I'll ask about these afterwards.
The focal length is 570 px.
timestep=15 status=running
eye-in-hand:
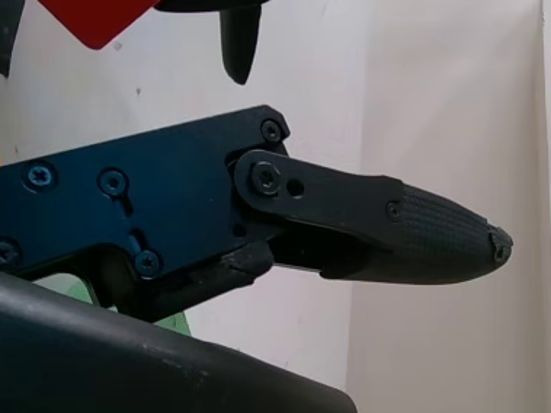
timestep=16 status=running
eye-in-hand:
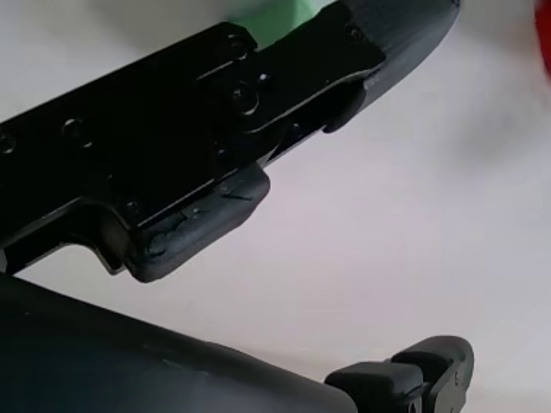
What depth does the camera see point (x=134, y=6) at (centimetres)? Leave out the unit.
29.7

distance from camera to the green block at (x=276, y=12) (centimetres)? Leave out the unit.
28.4

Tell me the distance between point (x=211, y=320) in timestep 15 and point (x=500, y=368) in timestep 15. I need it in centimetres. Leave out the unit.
47.8

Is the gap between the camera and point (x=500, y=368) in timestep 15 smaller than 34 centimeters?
nope

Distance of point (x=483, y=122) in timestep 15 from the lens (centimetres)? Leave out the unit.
90.1

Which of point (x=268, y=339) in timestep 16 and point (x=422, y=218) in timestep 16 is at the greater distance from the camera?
point (x=268, y=339) in timestep 16

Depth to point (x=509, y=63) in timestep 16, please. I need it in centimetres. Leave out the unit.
29.0

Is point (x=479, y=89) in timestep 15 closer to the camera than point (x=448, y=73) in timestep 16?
nope

